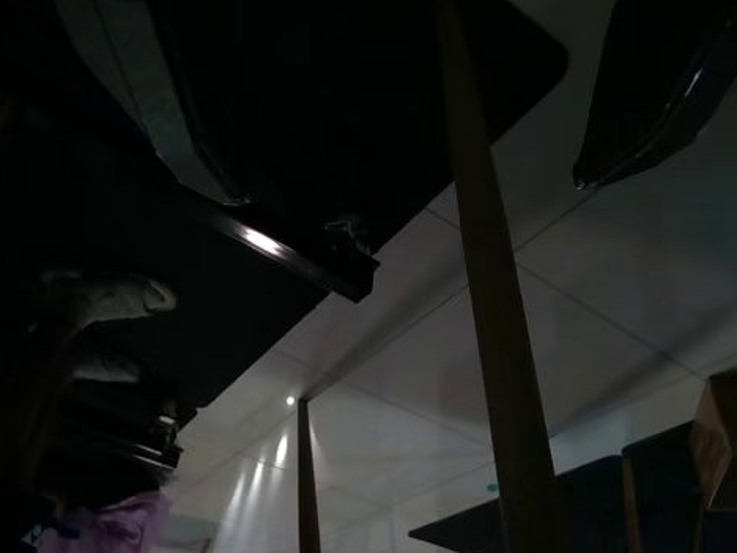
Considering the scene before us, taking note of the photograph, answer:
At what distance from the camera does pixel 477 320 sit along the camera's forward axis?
584mm

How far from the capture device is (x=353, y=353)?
1385mm

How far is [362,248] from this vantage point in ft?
3.512

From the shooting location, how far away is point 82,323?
122.2 centimetres

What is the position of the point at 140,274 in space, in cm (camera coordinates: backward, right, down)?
(-123.3, -44.8, -0.3)

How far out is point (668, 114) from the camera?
3.25 inches

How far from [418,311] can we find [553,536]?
31.94 inches

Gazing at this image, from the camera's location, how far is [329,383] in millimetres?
1478

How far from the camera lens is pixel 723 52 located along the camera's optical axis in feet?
0.240

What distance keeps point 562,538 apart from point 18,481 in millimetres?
888

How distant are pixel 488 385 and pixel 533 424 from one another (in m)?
0.058

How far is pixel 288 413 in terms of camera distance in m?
1.596

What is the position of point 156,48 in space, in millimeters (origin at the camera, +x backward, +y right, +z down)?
(-70, -24, -26)

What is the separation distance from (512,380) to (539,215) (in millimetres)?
583

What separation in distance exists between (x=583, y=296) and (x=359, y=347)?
18.59 inches

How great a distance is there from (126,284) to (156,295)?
0.062m

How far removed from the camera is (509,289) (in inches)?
22.61

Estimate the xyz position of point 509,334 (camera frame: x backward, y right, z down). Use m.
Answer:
(-0.552, 0.123, 0.051)
